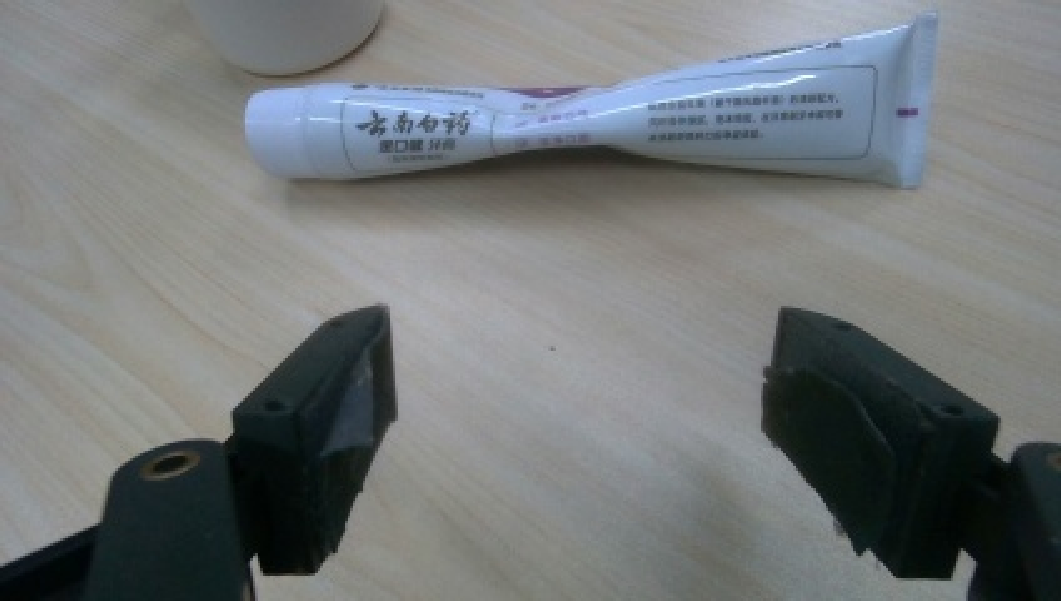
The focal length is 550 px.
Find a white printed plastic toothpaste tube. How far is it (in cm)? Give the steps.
Pixel: (812, 108)
Endpoints: (278, 175), (930, 98)
Size in pixels = √((930 − 278)² + (175 − 98)²) = 657 px
Physical size ≈ 19.1 cm
Distance = focal length × physical size / size in pixels = 550 × 19.1 / 657 = 16.0 cm
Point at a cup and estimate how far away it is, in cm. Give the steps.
Pixel: (274, 36)
Endpoints: (206, 37), (366, 37)
Size in pixels = 366 − 206 = 160 px
Physical size ≈ 5.9 cm
Distance = focal length × physical size / size in pixels = 550 × 5.9 / 160 = 20.3 cm
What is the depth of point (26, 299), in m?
0.168
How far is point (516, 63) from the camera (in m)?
0.203
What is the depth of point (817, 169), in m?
0.157
